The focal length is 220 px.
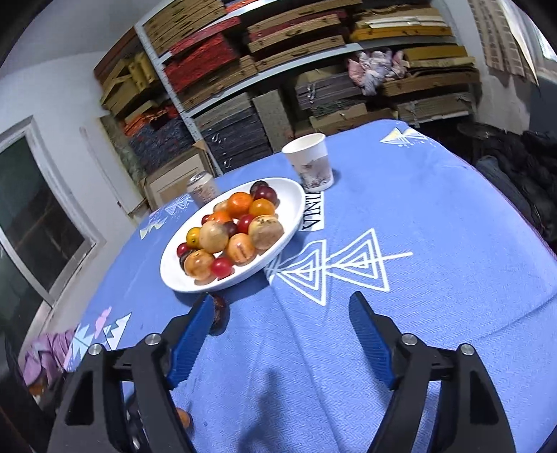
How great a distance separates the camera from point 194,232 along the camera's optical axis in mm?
325

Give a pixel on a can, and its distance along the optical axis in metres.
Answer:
(201, 188), 0.435 metres

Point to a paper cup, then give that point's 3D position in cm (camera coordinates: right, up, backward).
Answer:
[310,161], at (4.8, 9.9, -32.7)

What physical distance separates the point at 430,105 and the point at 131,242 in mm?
1555

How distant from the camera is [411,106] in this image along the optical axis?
3.082ft

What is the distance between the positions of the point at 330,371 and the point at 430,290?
10.9cm

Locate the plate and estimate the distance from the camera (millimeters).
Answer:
(174, 273), 310 millimeters

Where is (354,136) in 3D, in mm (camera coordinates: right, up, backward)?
(186, 226, -492)

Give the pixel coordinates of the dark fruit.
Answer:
(219, 310)

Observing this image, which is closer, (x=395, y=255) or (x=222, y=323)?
(x=395, y=255)

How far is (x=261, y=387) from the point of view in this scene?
15.0cm

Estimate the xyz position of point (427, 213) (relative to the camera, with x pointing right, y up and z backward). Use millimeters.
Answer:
(176, 17, -219)

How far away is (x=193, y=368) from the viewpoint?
188 millimetres

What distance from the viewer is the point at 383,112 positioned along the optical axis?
1.08m

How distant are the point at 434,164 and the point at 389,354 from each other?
1.094ft

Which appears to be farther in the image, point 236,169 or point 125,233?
point 125,233

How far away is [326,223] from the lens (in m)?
0.29

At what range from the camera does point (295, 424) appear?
0.12m

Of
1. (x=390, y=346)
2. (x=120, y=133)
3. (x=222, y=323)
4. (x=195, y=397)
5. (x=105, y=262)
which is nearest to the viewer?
(x=390, y=346)

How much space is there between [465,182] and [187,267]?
40.1 cm

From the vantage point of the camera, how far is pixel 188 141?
4.578ft
